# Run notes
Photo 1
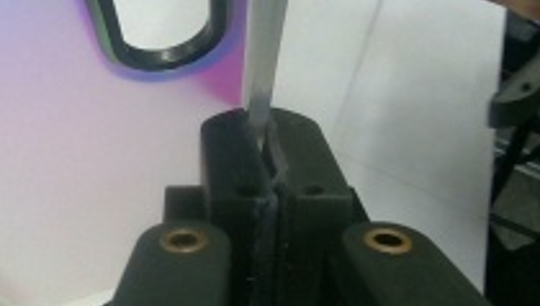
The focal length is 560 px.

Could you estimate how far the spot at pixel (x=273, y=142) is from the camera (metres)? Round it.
0.11m

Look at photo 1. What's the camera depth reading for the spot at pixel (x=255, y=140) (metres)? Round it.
0.11m

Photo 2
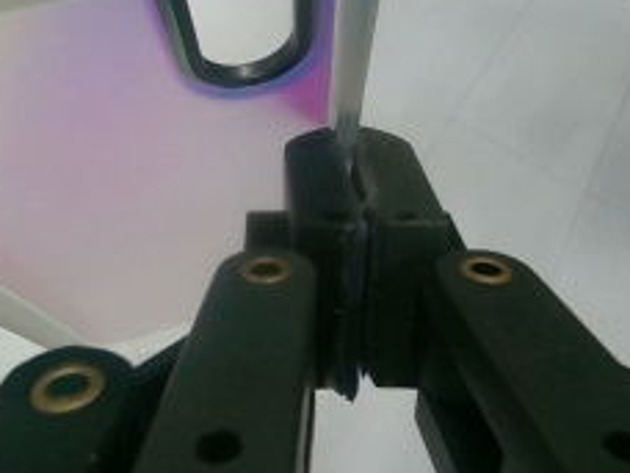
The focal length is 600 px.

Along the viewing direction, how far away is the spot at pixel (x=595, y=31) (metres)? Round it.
0.45m

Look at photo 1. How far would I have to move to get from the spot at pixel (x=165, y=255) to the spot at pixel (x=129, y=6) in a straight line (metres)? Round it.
0.35m

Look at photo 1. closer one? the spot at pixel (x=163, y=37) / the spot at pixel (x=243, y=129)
the spot at pixel (x=243, y=129)

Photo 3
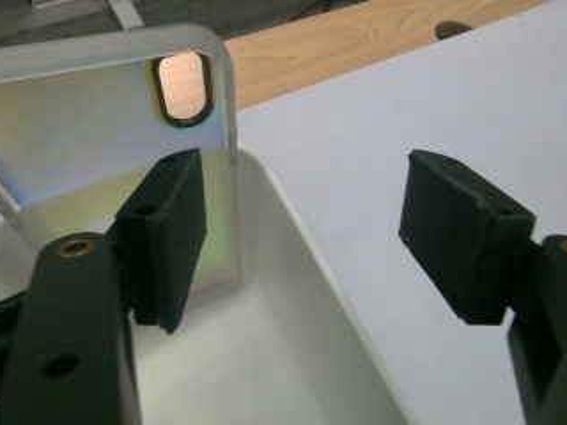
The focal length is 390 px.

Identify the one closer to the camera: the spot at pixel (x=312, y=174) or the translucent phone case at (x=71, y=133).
the translucent phone case at (x=71, y=133)

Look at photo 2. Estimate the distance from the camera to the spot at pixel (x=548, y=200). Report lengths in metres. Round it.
0.35m

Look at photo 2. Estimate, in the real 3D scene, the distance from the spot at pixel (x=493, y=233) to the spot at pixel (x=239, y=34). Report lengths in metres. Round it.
0.20m

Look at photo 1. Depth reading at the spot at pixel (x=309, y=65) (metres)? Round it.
0.41m

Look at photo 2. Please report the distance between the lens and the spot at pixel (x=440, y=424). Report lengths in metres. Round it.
0.08m

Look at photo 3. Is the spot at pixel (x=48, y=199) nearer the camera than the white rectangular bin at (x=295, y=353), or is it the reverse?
the spot at pixel (x=48, y=199)

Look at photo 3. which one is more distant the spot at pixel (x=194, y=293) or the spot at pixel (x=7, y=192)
the spot at pixel (x=194, y=293)

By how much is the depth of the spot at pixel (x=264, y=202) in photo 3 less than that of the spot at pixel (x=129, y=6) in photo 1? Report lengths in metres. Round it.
0.24m

